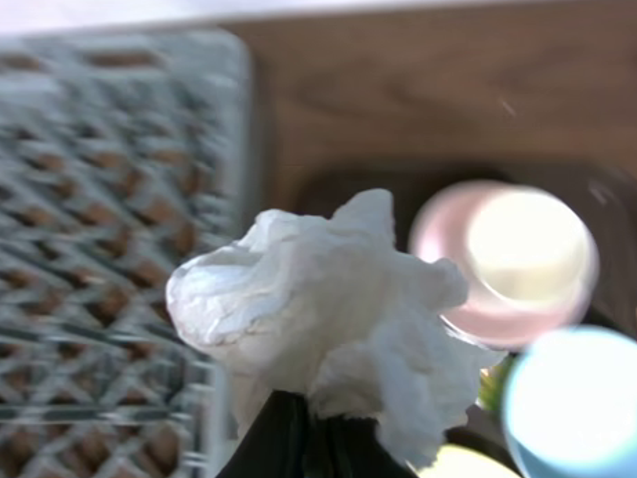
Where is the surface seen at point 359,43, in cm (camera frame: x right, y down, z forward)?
(4.1, -19.7, 45.3)

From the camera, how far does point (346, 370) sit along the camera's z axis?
82 millimetres

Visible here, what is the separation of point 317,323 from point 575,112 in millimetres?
427

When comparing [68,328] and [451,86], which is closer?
[68,328]

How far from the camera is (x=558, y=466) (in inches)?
12.29

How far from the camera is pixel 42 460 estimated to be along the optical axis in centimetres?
30.8

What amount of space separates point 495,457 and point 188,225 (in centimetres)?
29.0

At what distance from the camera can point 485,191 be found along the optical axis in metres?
0.340

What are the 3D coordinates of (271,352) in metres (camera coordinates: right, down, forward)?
(-0.010, 0.023, 0.090)

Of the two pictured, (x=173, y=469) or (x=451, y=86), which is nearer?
(x=173, y=469)

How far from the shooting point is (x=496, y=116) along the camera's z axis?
1.376ft

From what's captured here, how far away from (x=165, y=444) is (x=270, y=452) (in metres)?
0.294

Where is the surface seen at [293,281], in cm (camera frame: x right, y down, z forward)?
(-0.5, 0.9, 9.2)

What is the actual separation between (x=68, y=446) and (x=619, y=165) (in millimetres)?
499

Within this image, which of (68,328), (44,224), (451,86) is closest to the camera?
(68,328)

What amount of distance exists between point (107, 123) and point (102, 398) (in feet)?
0.781

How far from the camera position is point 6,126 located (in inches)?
15.31

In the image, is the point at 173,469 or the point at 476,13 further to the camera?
the point at 476,13

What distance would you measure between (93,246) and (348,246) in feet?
1.081

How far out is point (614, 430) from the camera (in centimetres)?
31.9

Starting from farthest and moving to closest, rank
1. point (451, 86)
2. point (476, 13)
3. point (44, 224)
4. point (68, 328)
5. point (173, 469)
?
point (476, 13), point (451, 86), point (44, 224), point (68, 328), point (173, 469)

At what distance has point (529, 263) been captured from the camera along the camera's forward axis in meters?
0.290

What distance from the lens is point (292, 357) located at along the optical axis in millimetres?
91
